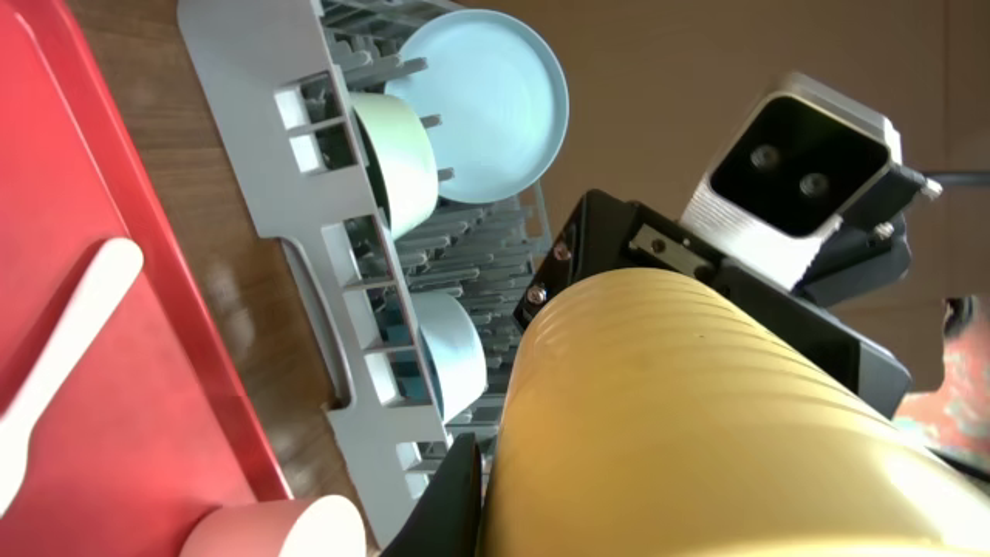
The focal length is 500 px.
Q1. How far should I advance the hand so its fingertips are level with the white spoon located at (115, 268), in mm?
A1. roughly 165 mm

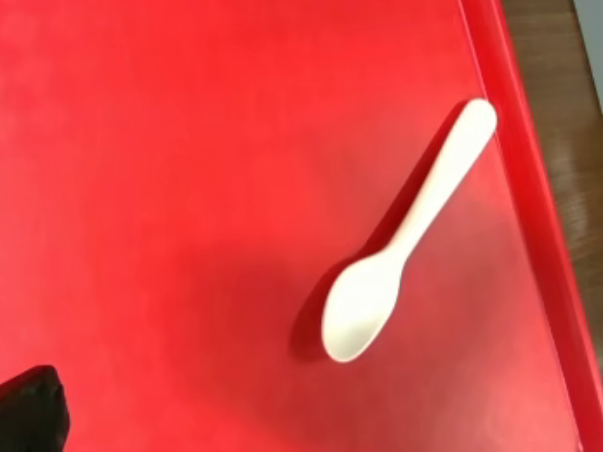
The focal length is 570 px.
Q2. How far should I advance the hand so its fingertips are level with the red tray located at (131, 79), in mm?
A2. roughly 160 mm

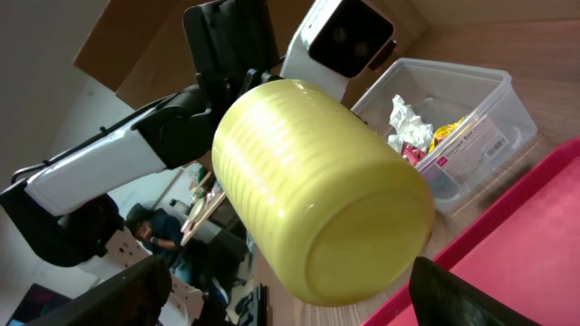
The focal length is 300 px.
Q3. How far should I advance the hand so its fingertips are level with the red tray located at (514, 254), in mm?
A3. roughly 170 mm

